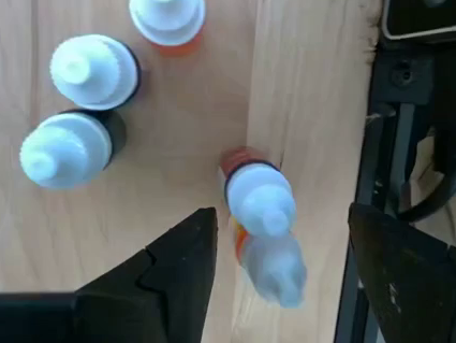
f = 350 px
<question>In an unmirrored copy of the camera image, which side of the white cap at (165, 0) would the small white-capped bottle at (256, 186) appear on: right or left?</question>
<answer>right</answer>
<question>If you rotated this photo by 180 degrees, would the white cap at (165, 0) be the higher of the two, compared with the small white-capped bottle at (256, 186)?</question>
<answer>no</answer>
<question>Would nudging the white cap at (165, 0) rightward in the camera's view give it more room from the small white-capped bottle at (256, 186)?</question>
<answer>no</answer>
